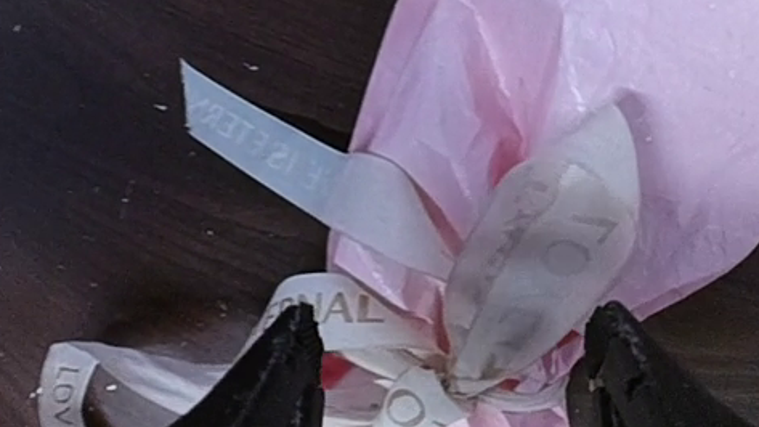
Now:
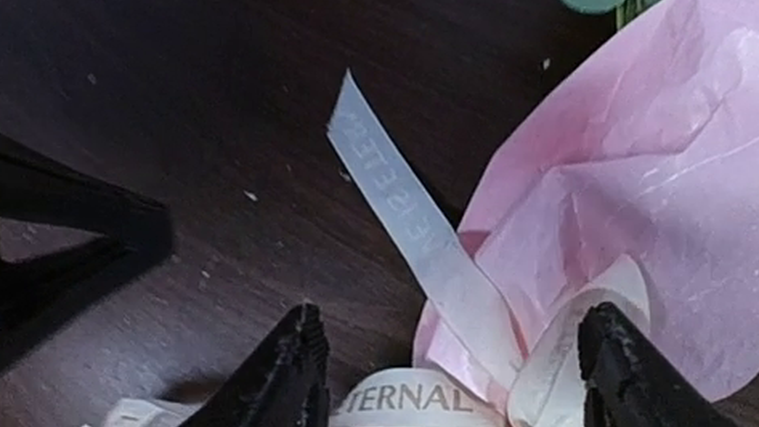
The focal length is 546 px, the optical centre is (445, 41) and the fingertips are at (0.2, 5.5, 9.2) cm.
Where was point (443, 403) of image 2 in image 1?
[345, 314]
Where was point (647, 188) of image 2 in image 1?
out of view
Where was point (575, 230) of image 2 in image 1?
[484, 55]
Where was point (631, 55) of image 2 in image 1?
out of view
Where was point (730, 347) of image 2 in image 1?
[716, 194]
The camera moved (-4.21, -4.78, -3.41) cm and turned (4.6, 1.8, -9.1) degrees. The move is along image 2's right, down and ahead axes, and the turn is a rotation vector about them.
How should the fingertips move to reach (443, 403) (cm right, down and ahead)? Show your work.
Match in image 1: (345, 314)
Lens distortion: significant, but it mostly cancels in the depth
Without the rotation = (345, 314) rotated by (-4.6, -1.8, 9.1) degrees = (275, 351)
Disparity in x = 275 - 443 = -168 px
Pixels from centre = 275 - 445 = -170 px
Depth = (focal length * move right - pixels from centre * move ahead) / disparity = (546 * (-4.21) - (-170) * (-3.41)) / (-168) = (-2298.66 - 579.7) / (-168) = -2878.36 / (-168) = 17.1 cm
Right of the camera ≈ -0.1 cm
Down from the camera ≈ 13.4 cm
Offset = (right, down, depth) - fingertips = (-0.1, 13.4, 17.1) - (0.2, 5.5, 9.2) = (-0.3, 7.9, 7.9) cm
Is that point where the fingertips would close? no
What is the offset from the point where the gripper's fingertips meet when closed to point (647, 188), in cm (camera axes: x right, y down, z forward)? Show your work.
Match in image 1: out of view, so can't triangulate
Estimated depth ≈ 14.9 cm
Right of the camera ≈ 5.9 cm
Down from the camera ≈ 4.3 cm
Offset = (right, down, depth) - fingertips = (5.9, 4.3, 14.9) - (0.2, 5.5, 9.2) = (5.7, -1.2, 5.7) cm
Is that point where the fingertips would close? no
